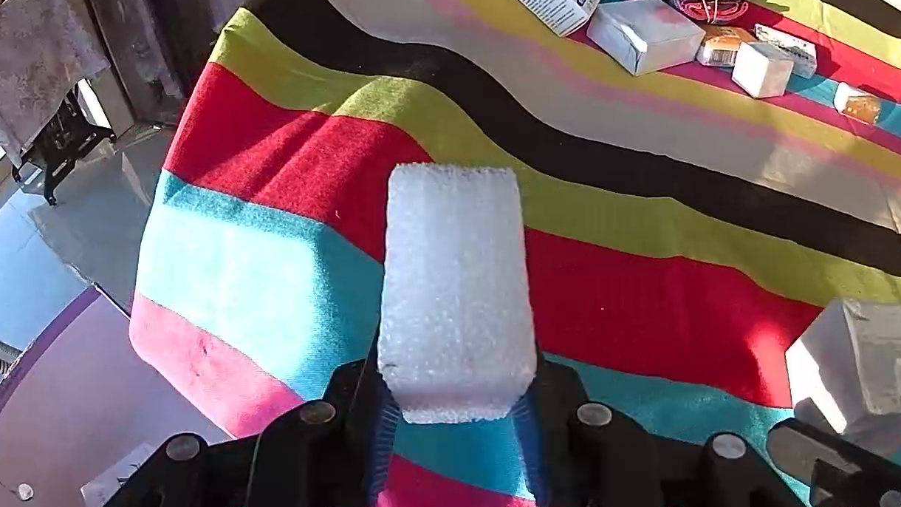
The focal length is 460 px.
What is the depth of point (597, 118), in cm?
29.7
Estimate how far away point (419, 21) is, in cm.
30.0
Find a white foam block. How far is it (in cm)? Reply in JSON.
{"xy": [457, 351], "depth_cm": 7.9}
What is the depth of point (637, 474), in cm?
6.0
